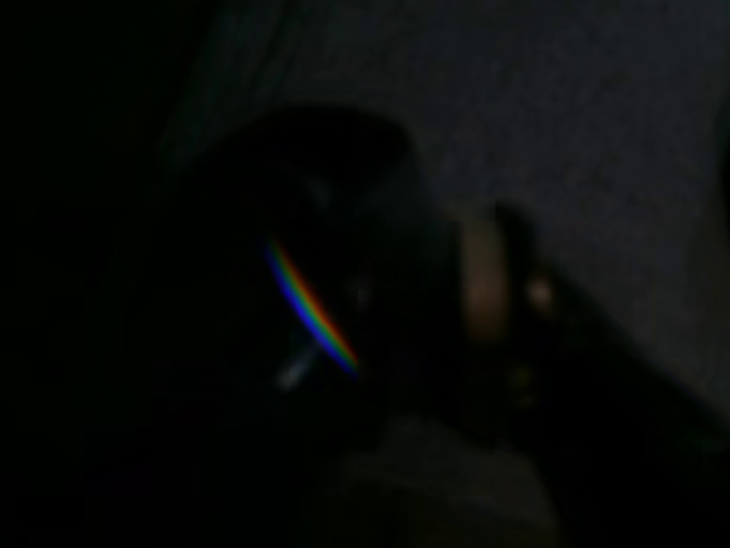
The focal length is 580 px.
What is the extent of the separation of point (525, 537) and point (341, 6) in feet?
0.56

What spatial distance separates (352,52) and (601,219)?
0.324 ft

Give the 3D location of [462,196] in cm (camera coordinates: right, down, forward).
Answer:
(3.0, -2.3, 17.3)

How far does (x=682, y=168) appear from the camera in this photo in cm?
19.9

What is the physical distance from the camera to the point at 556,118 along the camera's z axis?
0.18 metres

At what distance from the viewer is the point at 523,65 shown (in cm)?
17.6

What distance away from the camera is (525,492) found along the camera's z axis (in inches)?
7.23

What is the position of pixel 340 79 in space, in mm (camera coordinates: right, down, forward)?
(-6, -53, 159)

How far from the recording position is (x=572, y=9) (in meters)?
0.18

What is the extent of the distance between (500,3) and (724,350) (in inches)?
6.17

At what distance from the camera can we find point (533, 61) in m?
0.18

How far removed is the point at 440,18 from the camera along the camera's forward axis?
0.17 meters

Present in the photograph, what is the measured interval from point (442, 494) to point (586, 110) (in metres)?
0.13

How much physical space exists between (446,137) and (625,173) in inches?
2.73

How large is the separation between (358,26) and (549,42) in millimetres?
63

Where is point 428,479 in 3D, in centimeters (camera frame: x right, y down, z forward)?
(2.0, 6.3, 17.8)

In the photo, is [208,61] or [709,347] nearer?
[208,61]

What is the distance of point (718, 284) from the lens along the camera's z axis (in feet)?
0.69

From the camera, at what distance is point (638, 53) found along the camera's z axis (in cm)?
18.9
